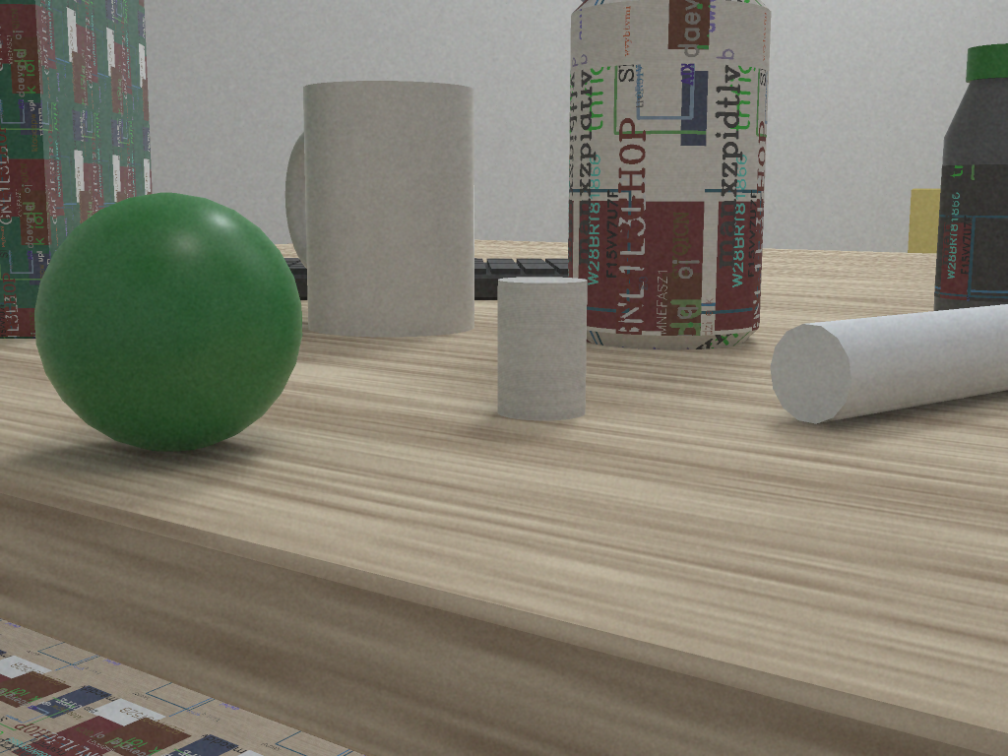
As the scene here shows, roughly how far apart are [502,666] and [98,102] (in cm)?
44.0

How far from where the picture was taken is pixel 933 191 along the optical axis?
2.77 metres

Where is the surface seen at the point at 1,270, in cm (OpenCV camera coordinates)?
(-19.7, -4.2, 45.9)

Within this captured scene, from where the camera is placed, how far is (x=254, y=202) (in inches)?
149.95

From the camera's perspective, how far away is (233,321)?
0.778 ft

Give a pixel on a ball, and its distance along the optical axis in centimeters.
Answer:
(168, 322), 23.1 centimeters

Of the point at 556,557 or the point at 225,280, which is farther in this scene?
the point at 225,280

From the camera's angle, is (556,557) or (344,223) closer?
(556,557)

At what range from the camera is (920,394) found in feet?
0.99

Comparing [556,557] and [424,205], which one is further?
[424,205]

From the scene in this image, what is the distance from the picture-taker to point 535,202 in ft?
11.69

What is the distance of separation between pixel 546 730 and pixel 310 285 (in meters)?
0.35

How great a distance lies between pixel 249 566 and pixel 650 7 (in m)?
0.29

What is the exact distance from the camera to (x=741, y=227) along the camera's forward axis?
43.3cm

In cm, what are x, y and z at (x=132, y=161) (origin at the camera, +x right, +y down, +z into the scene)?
(-18.5, -10.8, 58.3)

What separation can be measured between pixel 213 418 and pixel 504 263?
466 mm

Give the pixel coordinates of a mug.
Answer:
[385,207]

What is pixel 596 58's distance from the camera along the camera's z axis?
42.9cm

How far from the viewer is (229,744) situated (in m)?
2.15
